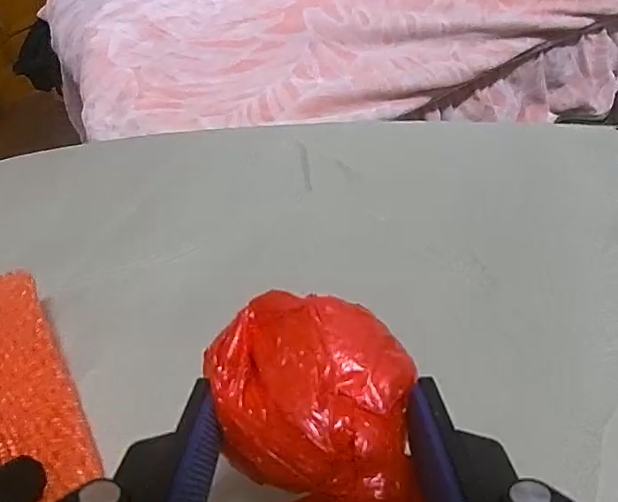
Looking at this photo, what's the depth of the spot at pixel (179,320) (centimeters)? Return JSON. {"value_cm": 24.4}
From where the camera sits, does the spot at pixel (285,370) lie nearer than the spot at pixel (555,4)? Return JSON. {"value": true}
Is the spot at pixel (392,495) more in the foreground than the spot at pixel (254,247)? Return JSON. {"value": true}
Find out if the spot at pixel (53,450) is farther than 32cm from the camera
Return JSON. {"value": false}
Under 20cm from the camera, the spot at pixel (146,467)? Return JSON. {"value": true}
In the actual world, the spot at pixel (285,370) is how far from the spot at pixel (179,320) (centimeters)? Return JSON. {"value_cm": 14.7}
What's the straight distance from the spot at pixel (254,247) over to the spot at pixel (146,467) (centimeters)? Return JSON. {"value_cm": 19.3}
